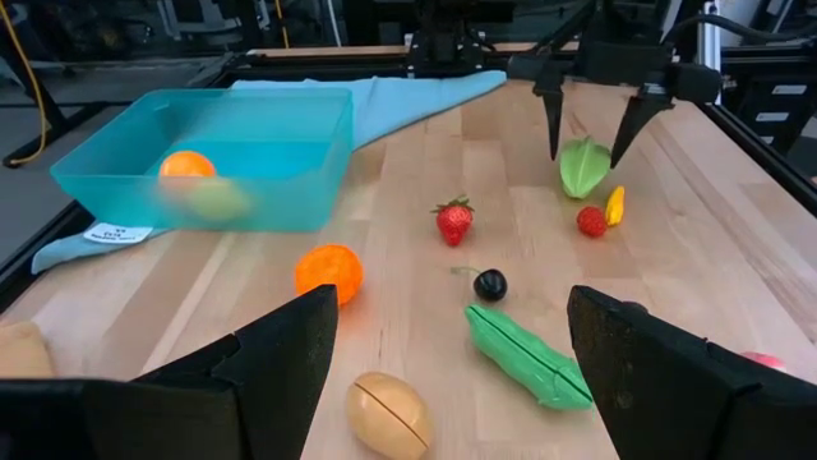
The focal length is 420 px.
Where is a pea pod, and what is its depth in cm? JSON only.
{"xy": [538, 366], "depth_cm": 24.9}
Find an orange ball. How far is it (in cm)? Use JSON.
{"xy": [329, 266], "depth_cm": 30.4}
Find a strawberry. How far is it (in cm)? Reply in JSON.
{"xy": [455, 217], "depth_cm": 36.1}
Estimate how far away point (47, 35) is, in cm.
305.9
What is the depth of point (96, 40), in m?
3.14
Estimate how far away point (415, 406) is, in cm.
22.3
